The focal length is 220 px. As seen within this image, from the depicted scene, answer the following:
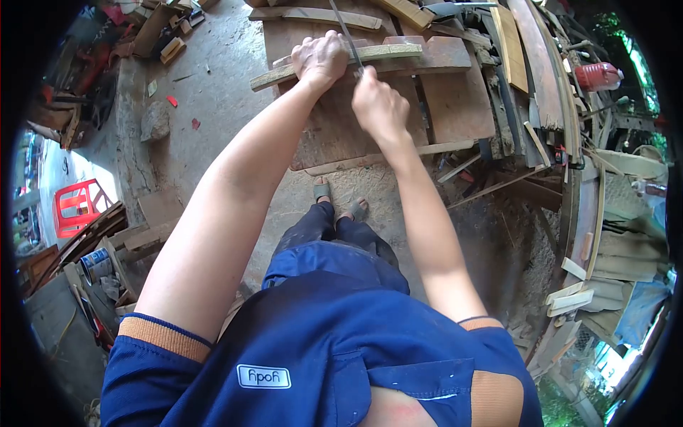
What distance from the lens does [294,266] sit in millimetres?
376

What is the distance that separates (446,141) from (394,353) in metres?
0.402

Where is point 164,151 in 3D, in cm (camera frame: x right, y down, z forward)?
(-127.1, -44.1, 106.8)

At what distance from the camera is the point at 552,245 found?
0.991 m

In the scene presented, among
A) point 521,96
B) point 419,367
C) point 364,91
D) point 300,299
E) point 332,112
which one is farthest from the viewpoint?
point 521,96

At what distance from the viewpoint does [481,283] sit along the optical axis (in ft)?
4.792

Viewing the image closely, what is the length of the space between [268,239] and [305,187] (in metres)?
0.394

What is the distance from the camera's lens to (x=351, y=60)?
31.5cm

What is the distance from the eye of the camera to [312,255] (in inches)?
15.06

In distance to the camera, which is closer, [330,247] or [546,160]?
[330,247]

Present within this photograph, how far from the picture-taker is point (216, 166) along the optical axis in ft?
0.516

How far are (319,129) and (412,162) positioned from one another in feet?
0.653

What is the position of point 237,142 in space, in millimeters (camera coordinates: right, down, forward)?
(-101, -67, 173)

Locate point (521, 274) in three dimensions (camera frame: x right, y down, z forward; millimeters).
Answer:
(1591, 542, 1486)

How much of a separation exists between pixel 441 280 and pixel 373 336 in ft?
0.508

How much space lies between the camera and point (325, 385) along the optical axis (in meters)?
0.117

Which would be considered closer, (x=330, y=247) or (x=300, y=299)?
(x=300, y=299)

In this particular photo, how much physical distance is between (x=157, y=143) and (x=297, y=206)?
115.8 cm

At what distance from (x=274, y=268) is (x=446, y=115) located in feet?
1.489

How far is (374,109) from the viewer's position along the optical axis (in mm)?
278

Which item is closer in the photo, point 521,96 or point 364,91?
point 364,91

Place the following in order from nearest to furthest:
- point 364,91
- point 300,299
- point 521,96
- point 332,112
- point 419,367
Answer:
1. point 419,367
2. point 300,299
3. point 364,91
4. point 332,112
5. point 521,96

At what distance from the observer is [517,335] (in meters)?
1.801
